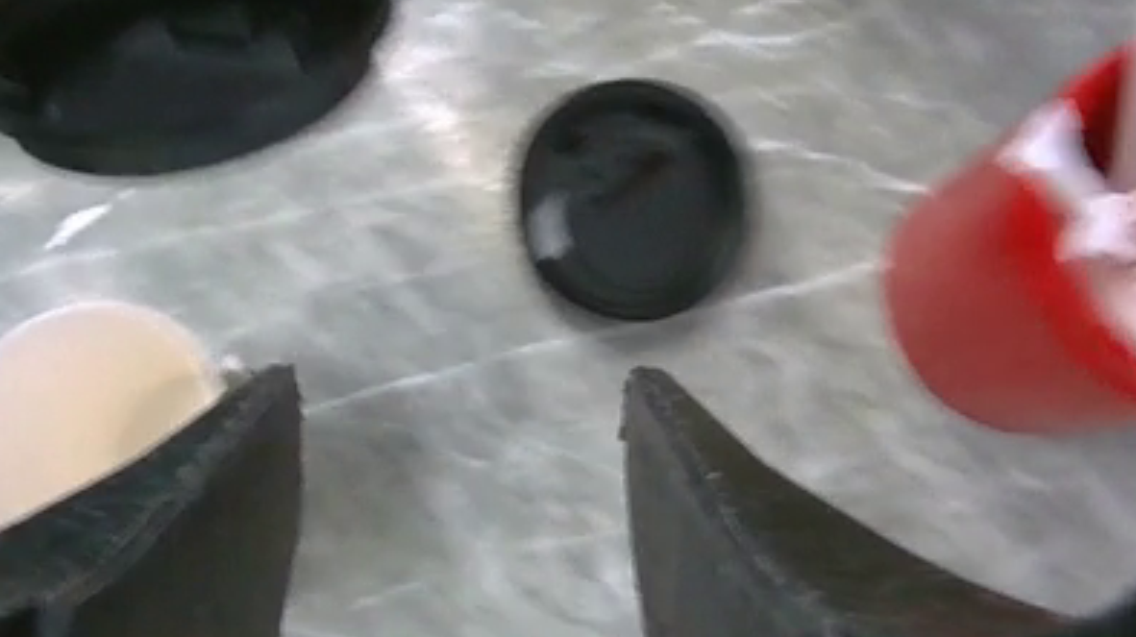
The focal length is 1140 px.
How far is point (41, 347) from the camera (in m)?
0.344
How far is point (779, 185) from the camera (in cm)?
45.2
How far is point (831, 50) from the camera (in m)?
0.461
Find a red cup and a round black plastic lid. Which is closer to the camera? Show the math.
Red cup: at (1004, 338), depth: about 34.3 cm
Round black plastic lid: at (632, 171), depth: about 43.9 cm
Compare the depths: 34.3 < 43.9
Closer to the camera: red cup
